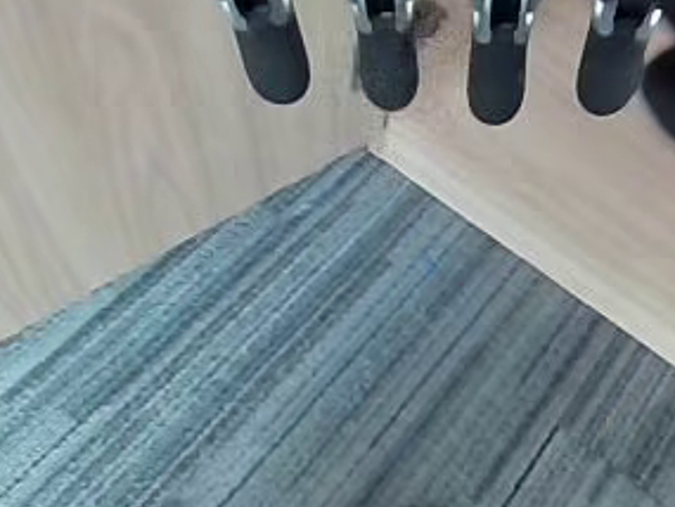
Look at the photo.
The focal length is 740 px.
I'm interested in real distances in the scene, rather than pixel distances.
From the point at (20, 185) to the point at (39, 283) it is 11.3 centimetres.
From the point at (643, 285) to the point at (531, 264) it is 10.2 centimetres.
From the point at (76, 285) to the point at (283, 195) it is 18.9 centimetres.
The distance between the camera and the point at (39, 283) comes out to 52.5 centimetres.
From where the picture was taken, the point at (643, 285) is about 57.3 centimetres away.
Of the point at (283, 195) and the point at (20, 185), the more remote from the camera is the point at (283, 195).
